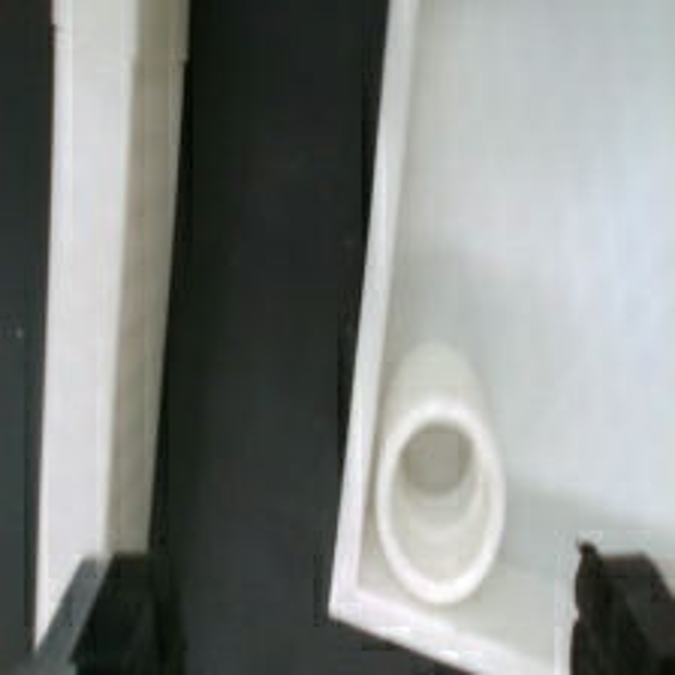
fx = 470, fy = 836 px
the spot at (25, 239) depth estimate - 16 centimetres
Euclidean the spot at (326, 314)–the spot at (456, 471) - 5 centimetres
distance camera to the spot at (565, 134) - 13 centimetres
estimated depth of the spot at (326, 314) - 15 centimetres
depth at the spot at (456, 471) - 15 centimetres
